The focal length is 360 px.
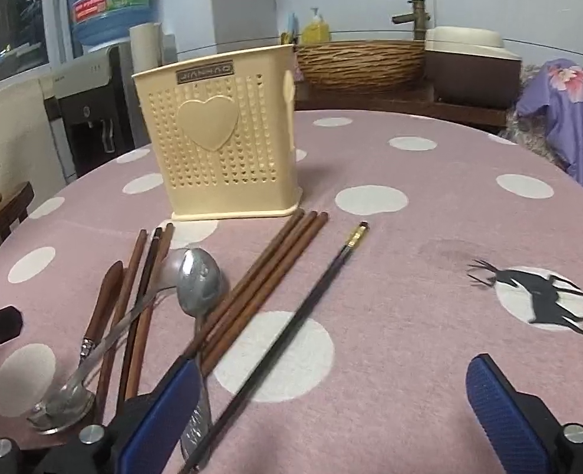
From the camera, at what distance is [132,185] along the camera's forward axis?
491 millimetres

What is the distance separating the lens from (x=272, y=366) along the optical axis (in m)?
0.192

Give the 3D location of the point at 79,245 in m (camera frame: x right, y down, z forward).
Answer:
(-0.238, 0.006, 0.355)

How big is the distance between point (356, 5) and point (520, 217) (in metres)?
1.136

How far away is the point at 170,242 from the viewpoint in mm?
328

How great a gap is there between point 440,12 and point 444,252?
1130mm

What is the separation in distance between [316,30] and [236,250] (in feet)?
3.697

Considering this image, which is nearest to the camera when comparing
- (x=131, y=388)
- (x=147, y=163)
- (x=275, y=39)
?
(x=131, y=388)

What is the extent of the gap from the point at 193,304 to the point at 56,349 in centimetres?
11.8

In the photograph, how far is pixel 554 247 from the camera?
247 mm

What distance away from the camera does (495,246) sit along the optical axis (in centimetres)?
26.0

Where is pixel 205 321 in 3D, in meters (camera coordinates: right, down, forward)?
(-0.057, 0.054, 0.227)

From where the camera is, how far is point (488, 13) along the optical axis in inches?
35.96

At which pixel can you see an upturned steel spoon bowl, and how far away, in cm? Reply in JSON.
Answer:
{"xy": [57, 408], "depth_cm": 15.6}

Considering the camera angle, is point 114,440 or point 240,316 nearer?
point 114,440

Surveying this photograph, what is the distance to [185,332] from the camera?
224 millimetres

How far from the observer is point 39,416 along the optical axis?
15.4 cm

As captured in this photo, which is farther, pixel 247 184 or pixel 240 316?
pixel 247 184
